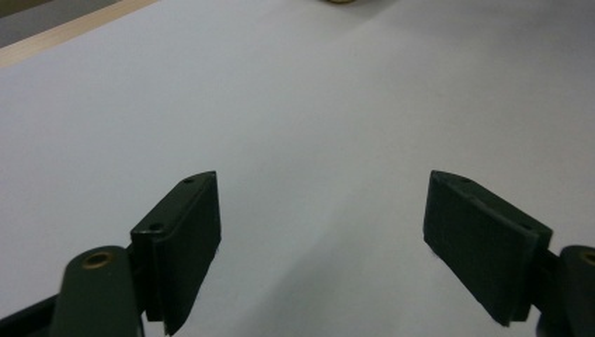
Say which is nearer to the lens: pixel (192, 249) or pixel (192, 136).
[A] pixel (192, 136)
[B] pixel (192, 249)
B
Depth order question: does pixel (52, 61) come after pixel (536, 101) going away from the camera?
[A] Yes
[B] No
A
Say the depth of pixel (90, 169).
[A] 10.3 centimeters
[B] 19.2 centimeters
B
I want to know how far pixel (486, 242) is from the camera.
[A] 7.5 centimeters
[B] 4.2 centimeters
A
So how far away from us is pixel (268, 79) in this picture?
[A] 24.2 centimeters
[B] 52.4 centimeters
A
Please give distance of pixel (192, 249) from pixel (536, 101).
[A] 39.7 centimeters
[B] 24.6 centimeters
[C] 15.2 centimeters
B
